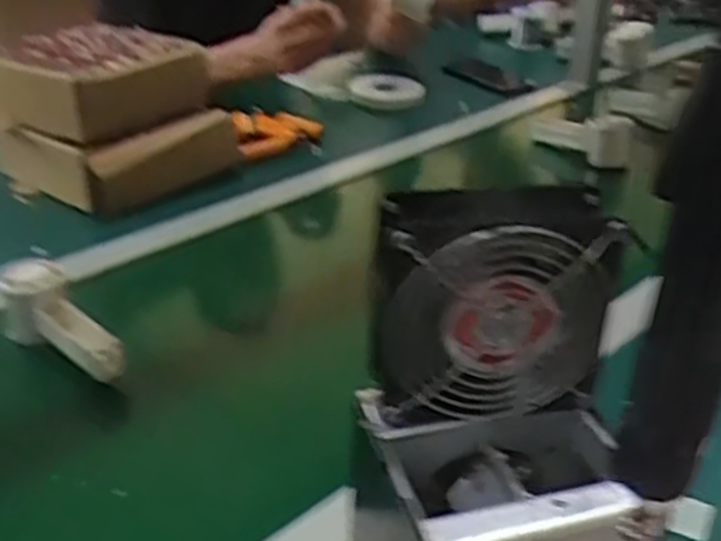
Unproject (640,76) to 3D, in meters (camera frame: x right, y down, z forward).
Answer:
(0.564, -0.391, 1.772)

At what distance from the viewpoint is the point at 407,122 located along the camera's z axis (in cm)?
148.7

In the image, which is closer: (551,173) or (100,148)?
(100,148)

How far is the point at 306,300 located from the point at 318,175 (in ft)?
1.253

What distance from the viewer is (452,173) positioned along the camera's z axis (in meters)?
1.268

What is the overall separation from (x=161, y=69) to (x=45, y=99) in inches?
5.54

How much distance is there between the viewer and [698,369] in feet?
1.031

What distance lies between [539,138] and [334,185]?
0.301 m

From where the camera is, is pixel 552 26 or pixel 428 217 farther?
pixel 552 26

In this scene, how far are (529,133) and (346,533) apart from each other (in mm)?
807

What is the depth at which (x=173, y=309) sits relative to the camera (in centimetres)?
160.3

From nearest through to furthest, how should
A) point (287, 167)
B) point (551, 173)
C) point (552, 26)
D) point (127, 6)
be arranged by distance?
point (287, 167), point (551, 173), point (127, 6), point (552, 26)

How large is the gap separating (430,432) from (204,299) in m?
1.153

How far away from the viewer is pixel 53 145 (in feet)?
3.426

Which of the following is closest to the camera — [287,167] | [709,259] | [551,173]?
[709,259]

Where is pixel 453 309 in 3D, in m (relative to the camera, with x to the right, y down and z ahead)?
(0.046, 0.019, 0.434)

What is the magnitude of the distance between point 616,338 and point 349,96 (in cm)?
69.8

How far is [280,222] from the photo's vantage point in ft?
4.441

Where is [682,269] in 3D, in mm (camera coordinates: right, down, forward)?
(110, 0, 300)

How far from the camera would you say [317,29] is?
1.247 m

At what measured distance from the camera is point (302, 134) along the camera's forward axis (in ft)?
4.108

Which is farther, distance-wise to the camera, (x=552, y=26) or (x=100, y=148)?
(x=552, y=26)

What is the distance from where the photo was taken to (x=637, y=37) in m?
1.739
